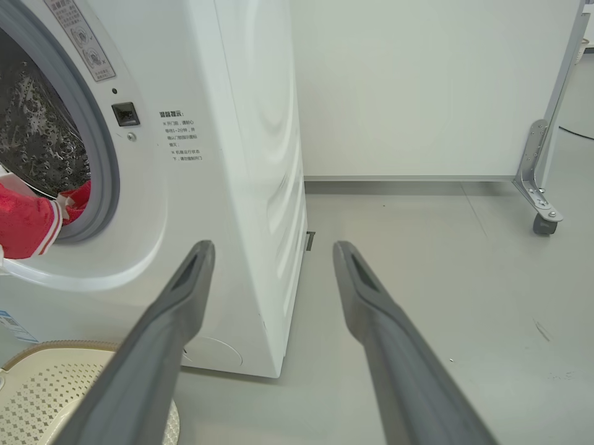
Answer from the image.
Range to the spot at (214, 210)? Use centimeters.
31.0 centimeters
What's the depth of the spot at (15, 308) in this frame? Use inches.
19.3 inches
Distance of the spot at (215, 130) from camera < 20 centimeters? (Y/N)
N
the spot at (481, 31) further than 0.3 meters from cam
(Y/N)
Y
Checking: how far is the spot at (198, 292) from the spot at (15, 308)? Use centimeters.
66.2 centimeters
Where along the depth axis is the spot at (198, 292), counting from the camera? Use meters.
0.085 meters
